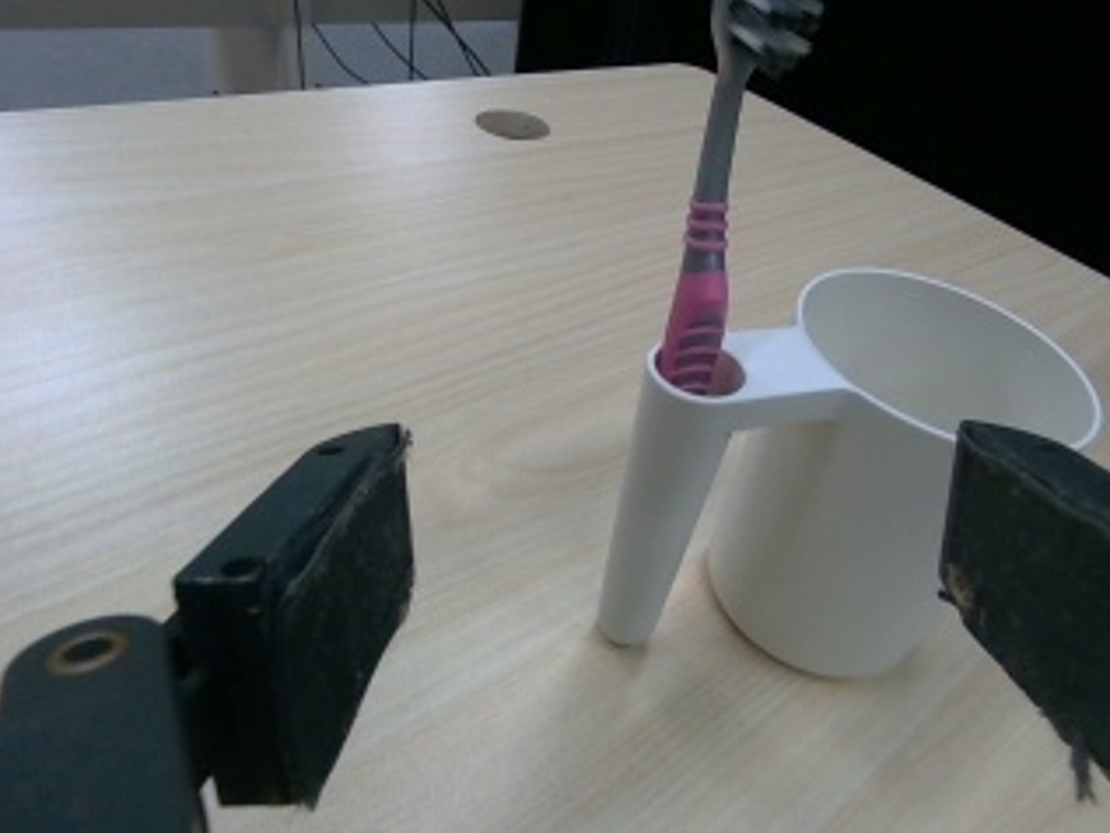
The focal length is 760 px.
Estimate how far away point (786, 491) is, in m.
0.193
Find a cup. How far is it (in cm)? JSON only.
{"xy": [901, 358], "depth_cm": 22.7}
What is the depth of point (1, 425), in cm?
23.5
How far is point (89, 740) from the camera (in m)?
0.052
